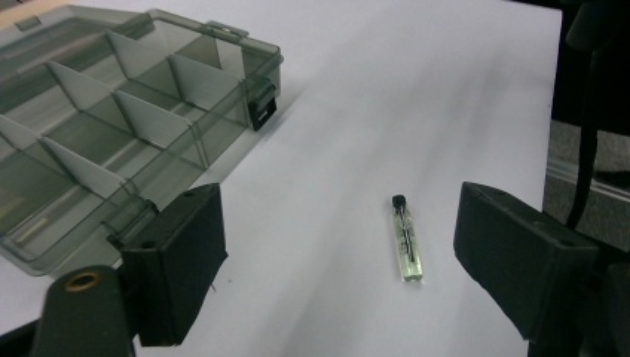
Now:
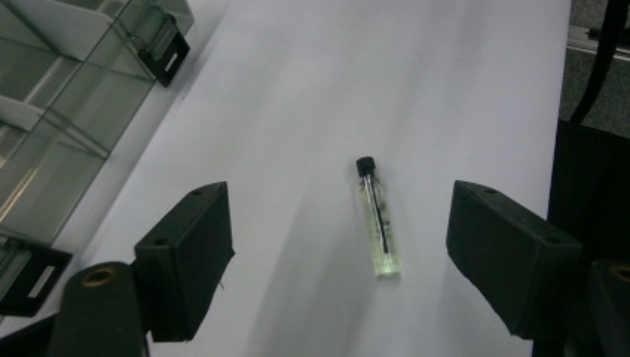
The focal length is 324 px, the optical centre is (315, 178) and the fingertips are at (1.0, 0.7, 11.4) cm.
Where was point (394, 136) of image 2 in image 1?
[421, 185]
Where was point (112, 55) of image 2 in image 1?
[229, 106]
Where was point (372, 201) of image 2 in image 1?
[402, 225]
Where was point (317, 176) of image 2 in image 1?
[361, 204]
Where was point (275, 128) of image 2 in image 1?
[331, 169]
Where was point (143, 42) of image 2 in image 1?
[254, 97]
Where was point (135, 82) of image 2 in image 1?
[234, 125]
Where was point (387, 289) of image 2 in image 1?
[411, 293]
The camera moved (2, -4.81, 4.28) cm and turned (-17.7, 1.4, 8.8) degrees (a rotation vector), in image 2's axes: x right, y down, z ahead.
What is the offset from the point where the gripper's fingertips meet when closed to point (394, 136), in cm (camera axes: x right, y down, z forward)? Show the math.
Same point in image 1: (421, 185)
Lens distortion: small
With the camera's turn undone = (421, 185) rotated by (17.7, -1.4, -8.8) degrees = (409, 66)
Disparity in y = 66 − 136 = -70 px
Pixels from centre = 66 − 178 = -112 px
Depth = (focal length × move down − pixels from centre × move ahead) ÷ disparity = (324 × (-4.81) − (-112) × 4.28) ÷ (-70) = (-1558.44 − (-479.36)) ÷ (-70) = -1079.08 ÷ (-70) = 15.4 cm
Right of the camera = (x − centre x) × depth ÷ focal length = (394 − 315) × 15.4 ÷ 324 = 3.8 cm
Down from the camera = (y − centre y) × depth ÷ focal length = (136 − 178) × 15.4 ÷ 324 = -2.0 cm
From the fingertips = (right, down, depth) − fingertips = (3.8, -2.0, 15.4) − (1.0, 0.7, 11.4) = (2.8, -2.7, 4.0) cm
Between the fingers? no
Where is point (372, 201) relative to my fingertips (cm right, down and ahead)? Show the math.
Same point in image 1: (402, 225)
Lens distortion: small
With the camera's turn undone = (402, 225) rotated by (17.7, -1.4, -8.8) degrees = (393, 111)
Disparity in y = 111 − 201 = -90 px
Pixels from centre = 111 − 178 = -67 px
Depth = (focal length × move down − pixels from centre × move ahead) ÷ disparity = (324 × (-4.81) − (-67) × 4.28) ÷ (-90) = (-1558.44 − (-286.76)) ÷ (-90) = -1271.68 ÷ (-90) = 14.1 cm
Right of the camera = (x − centre x) × depth ÷ focal length = (372 − 315) × 14.1 ÷ 324 = 2.5 cm
Down from the camera = (y − centre y) × depth ÷ focal length = (201 − 178) × 14.1 ÷ 324 = 1.0 cm
From the fingertips = (right, down, depth) − fingertips = (2.5, 1.0, 14.1) − (1.0, 0.7, 11.4) = (1.5, 0.3, 2.7) cm
Between the fingers? no
